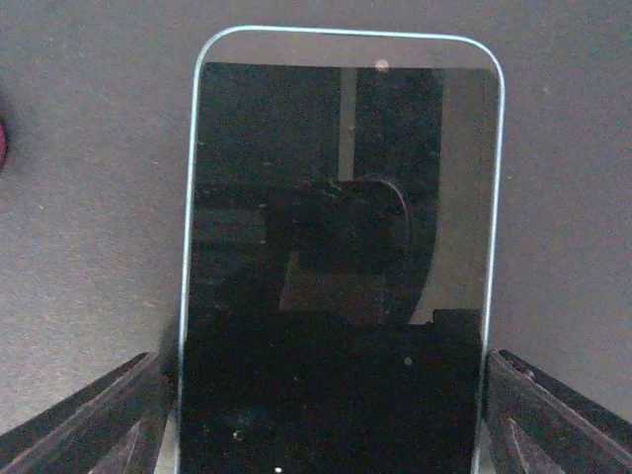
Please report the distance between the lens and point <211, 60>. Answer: 9.2 centimeters or so.
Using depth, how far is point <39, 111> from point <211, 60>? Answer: It's about 4.6 centimeters.
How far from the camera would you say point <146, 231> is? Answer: Its depth is about 9.7 centimeters.
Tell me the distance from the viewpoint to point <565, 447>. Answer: Depth: 6.2 centimeters.
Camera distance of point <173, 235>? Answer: It's 9.7 centimeters away.
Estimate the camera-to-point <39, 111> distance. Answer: Roughly 9.7 centimeters from the viewpoint.
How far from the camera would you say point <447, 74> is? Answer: It's 9.3 centimeters away.
